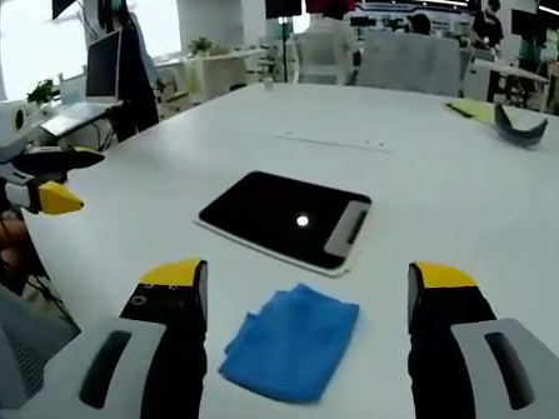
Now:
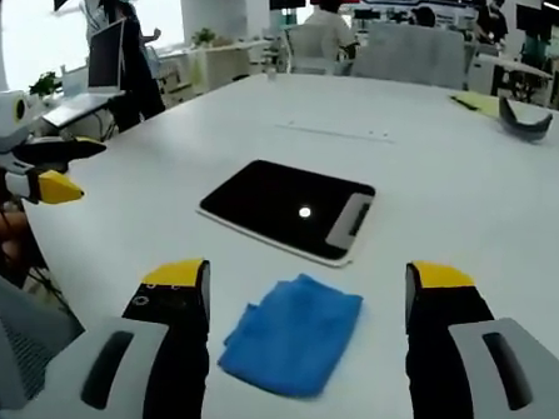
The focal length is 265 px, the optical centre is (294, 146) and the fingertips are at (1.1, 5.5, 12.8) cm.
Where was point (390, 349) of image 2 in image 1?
[388, 355]
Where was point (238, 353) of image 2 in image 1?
[238, 360]
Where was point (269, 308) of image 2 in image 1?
[268, 317]
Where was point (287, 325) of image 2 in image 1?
[286, 333]
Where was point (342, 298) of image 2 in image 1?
[339, 306]
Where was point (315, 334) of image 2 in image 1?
[313, 342]
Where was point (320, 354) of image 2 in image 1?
[318, 362]
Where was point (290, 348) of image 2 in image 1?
[289, 355]
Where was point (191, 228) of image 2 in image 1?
[190, 236]
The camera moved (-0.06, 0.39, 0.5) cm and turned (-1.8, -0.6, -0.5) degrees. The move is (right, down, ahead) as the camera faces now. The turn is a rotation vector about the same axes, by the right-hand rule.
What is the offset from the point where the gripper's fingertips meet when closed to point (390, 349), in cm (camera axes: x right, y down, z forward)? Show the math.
In image 1: (388, 355)
Lens distortion: too large to triangulate
Depth by eye: about 17.2 cm
Right of the camera: about 8.6 cm
Down from the camera: about 18.1 cm
Offset = (right, down, depth) - fingertips = (8.6, 18.1, 17.2) - (1.1, 5.5, 12.8) = (7.5, 12.6, 4.4) cm
Would closing now pinch that exact spot? no
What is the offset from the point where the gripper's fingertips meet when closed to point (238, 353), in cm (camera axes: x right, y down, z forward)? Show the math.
In image 1: (238, 360)
Lens distortion: too large to triangulate
Depth by eye: about 17.3 cm
Right of the camera: about -4.8 cm
Down from the camera: about 17.9 cm
Offset = (right, down, depth) - fingertips = (-4.8, 17.9, 17.3) - (1.1, 5.5, 12.8) = (-5.9, 12.4, 4.5) cm
Would closing now pinch that exact spot? no
